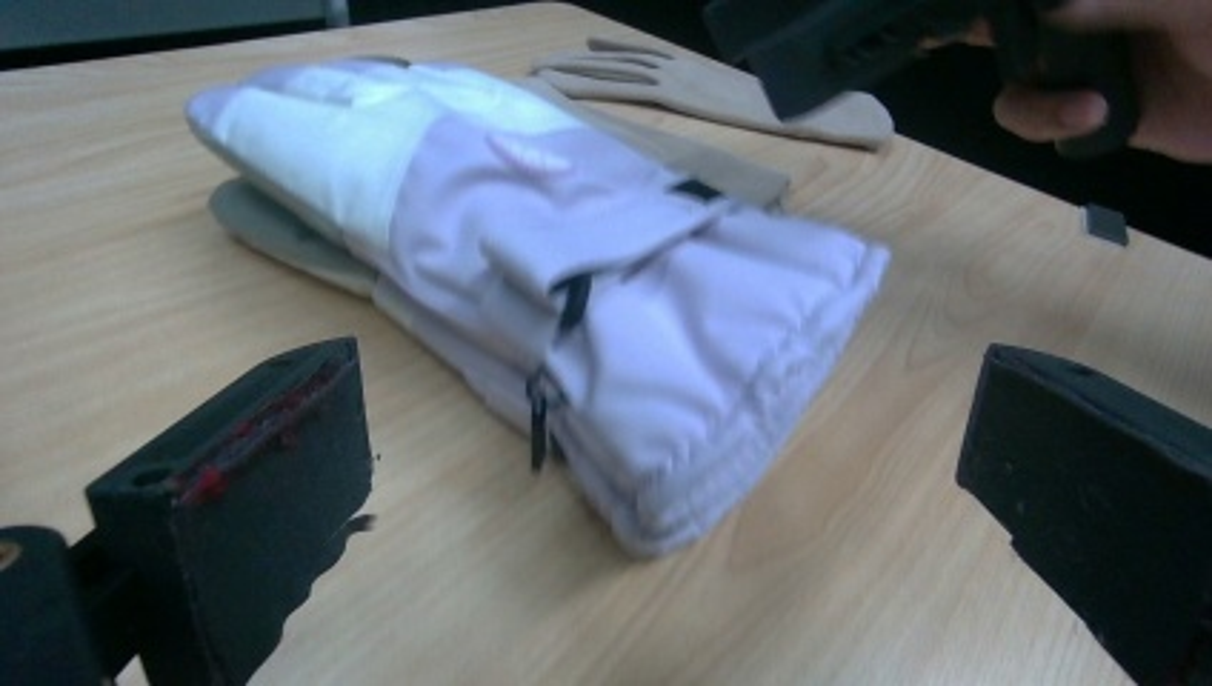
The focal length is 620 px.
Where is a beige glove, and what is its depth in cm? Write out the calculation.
Position in the image: (624, 72)
Endpoints: (542, 58), (891, 123)
Apparent span = √((891 - 542)² + (123 - 58)²) = 355 px
Physical span ≈ 24.6 cm
Depth = focal length · physical span / apparent span = 620 · 24.6 / 355 = 43.0 cm
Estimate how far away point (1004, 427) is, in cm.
8.4
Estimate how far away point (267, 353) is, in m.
0.219
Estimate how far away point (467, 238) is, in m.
0.206
